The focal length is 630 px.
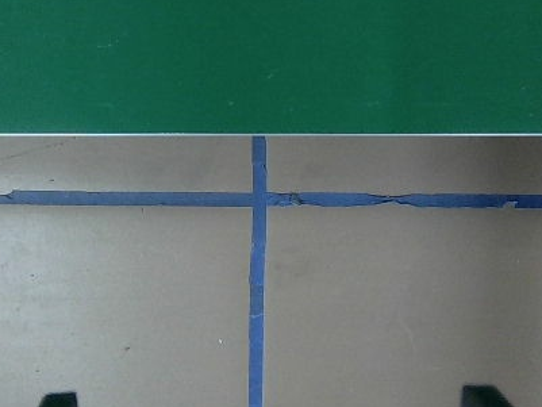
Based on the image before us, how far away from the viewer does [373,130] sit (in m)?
0.372

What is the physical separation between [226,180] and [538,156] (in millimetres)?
221

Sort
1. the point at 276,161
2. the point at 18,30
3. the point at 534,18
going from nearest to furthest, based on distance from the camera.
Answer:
1. the point at 18,30
2. the point at 534,18
3. the point at 276,161

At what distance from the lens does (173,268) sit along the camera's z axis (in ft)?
1.468

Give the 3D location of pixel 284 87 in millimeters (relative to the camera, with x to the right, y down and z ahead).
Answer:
(8, -68, 365)

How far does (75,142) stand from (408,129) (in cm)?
22.4

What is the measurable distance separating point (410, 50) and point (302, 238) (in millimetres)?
152

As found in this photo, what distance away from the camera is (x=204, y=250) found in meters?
0.448

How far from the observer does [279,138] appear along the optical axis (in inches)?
17.37

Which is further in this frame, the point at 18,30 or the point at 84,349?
the point at 84,349

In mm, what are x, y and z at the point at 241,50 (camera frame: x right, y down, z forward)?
(-17, -89, 362)

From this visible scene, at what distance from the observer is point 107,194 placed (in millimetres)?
436

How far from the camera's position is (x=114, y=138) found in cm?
43.1

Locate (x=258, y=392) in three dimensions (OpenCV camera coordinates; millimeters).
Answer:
(-9, 138, 465)

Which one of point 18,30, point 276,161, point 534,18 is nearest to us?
point 18,30

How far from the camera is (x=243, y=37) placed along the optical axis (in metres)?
0.361

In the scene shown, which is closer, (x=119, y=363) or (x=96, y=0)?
(x=96, y=0)

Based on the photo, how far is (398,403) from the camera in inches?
18.73

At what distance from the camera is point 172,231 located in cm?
44.4

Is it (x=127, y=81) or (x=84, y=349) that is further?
(x=84, y=349)

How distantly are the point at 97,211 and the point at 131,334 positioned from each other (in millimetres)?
93

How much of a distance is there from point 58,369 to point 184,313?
0.101 metres

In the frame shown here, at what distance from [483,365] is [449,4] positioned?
0.261 m
